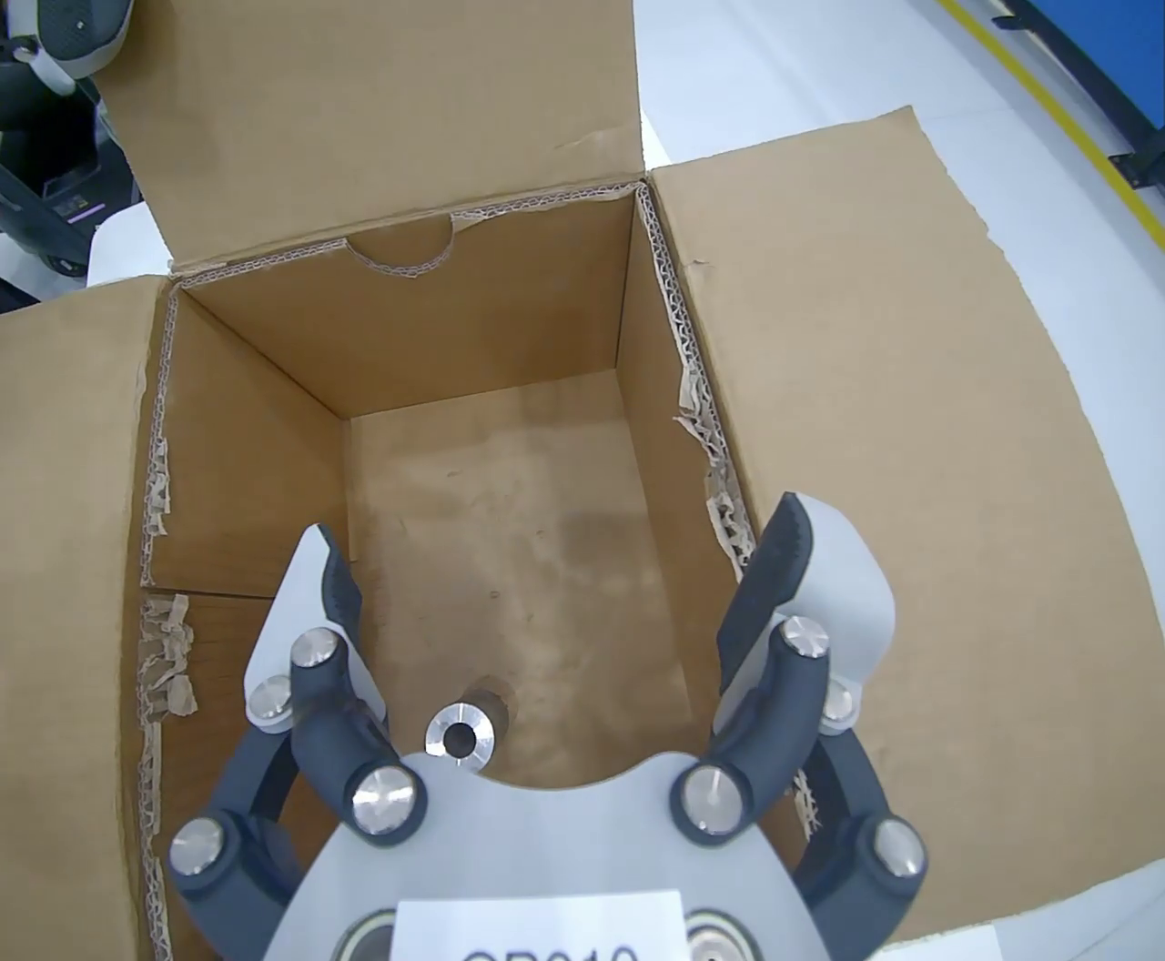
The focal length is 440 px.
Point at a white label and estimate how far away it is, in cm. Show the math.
Pixel: (537, 929)
Opposite edges: (395, 925), (685, 925)
Span in pixels = 685 - 395 = 290 px
Actual span ≈ 3.4 cm
Distance = focal length · actual span / span in pixels = 440 · 3.4 / 290 = 5.2 cm
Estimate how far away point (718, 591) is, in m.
0.180
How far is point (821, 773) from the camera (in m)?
0.079
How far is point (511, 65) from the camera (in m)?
0.167
